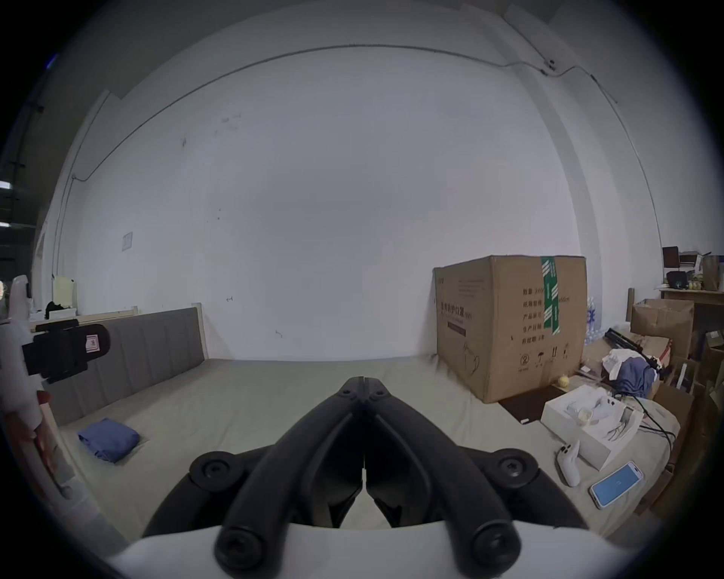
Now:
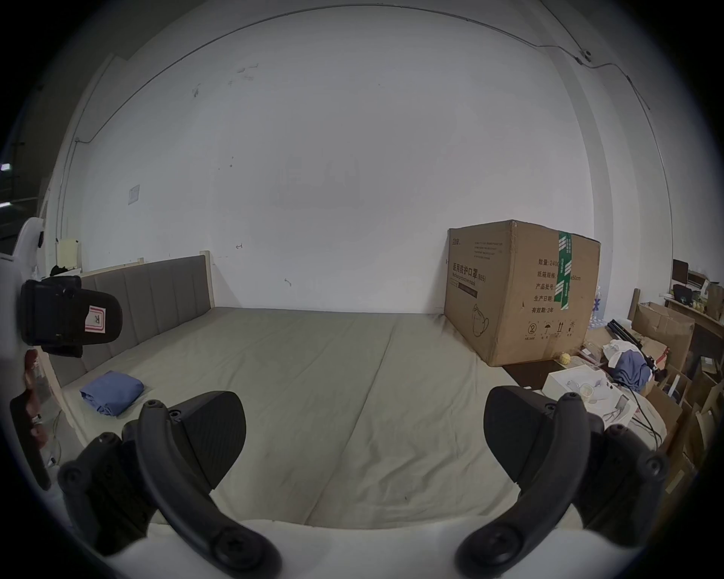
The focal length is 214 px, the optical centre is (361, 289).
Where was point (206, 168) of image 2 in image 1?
[195, 220]
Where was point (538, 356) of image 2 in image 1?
[535, 384]
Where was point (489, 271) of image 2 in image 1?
[474, 309]
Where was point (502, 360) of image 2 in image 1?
[498, 396]
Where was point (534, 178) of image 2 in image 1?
[513, 203]
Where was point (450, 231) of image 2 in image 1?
[435, 270]
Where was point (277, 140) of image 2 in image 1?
[261, 193]
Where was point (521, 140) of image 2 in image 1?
[496, 167]
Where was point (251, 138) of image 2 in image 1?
[236, 191]
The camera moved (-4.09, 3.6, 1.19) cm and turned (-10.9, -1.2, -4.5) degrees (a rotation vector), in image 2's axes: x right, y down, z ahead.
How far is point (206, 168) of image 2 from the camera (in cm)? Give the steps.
Same point in image 1: (195, 220)
Lens distortion: too large to triangulate
Depth by eye ~ 107.4 cm
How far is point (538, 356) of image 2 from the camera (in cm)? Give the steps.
Same point in image 1: (535, 384)
Lens distortion: too large to triangulate
Depth by eye ~ 61.1 cm
